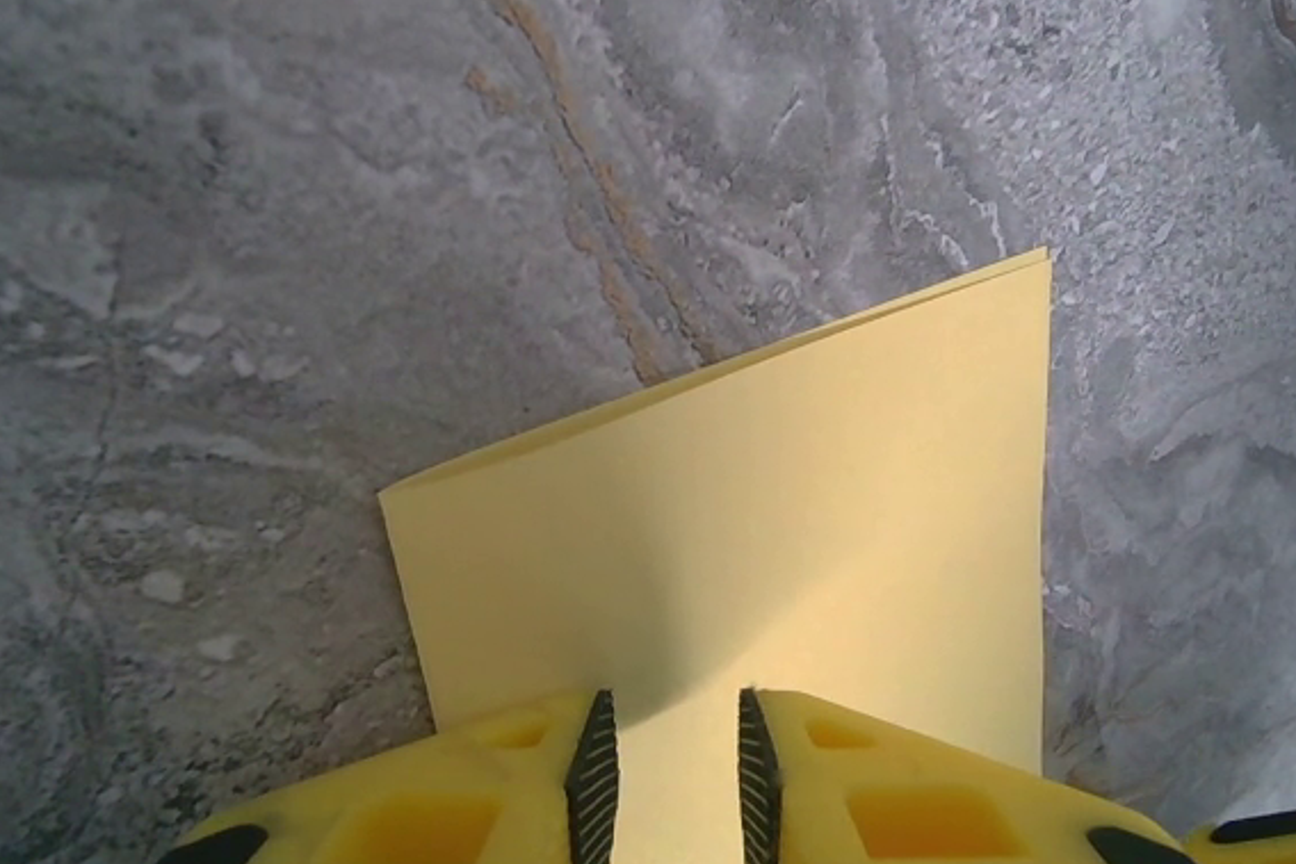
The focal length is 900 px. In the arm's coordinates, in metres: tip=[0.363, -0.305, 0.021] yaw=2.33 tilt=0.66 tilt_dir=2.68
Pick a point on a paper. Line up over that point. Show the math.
Paper: pixel (788, 518)
Spot straight below the gripper: (642, 713)
Gap right in the picture ~ 0.020 m
Gap up in the picture ~ 0.018 m
Picture right, in the arm's axes = (cos(yaw), sin(yaw)) = (cos(2.33), sin(2.33)) = (-0.688, 0.725)
Picture up, in the arm's axes = (-sin(yaw), cos(yaw)) = (-0.725, -0.688)
Move = gap right * picture right + gap up * picture up = 0.020 * (-0.688, 0.725) + 0.018 * (-0.725, -0.688) = (-0.027, 0.002) m
Target = tip + move = (0.363, -0.305) + (-0.027, 0.002) = (0.336, -0.303) m
Length of the move = sqrt((-0.027)**2 + 0.002**2) = 0.027 m
Lined up already (within 0.02 m)? 0.027 >= 0.02, so no
